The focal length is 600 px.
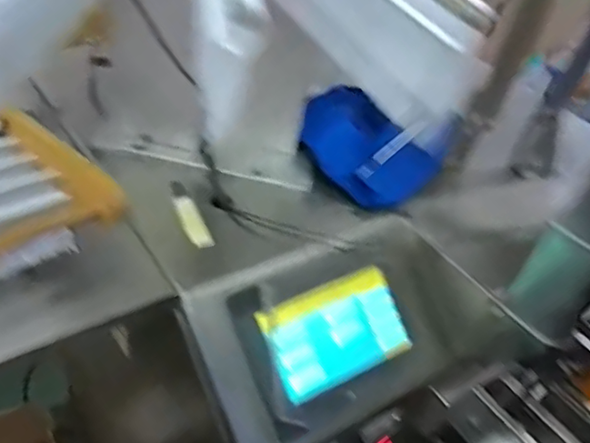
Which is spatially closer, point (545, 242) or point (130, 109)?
point (545, 242)

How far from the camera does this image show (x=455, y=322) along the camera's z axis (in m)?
0.65

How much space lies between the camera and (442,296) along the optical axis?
2.138 ft

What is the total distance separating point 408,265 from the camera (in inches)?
26.10

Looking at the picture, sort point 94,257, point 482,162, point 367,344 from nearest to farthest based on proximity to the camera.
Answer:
point 94,257
point 367,344
point 482,162

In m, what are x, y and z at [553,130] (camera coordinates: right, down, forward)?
(0.295, -0.104, 0.730)

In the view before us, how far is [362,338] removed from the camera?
610 millimetres

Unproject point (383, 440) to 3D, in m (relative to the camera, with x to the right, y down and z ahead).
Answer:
(0.094, 0.241, 0.658)

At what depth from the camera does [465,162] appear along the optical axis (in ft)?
2.52

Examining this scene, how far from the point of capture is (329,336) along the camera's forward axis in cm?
58.8

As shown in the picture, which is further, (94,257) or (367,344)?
(367,344)

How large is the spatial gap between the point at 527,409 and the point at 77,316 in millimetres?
543

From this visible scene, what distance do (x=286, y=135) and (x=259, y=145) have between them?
3.2 centimetres

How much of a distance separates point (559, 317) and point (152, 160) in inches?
17.64

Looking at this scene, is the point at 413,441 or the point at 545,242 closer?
the point at 545,242

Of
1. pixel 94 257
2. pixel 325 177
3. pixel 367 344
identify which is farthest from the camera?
pixel 325 177

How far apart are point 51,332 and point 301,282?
24.3cm

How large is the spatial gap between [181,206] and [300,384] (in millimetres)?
217

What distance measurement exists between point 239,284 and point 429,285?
21.9cm

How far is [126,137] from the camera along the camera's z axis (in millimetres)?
675

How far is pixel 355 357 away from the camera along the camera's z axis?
603mm

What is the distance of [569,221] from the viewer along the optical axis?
56.8cm

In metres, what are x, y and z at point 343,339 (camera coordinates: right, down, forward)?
(0.046, 0.119, 0.601)
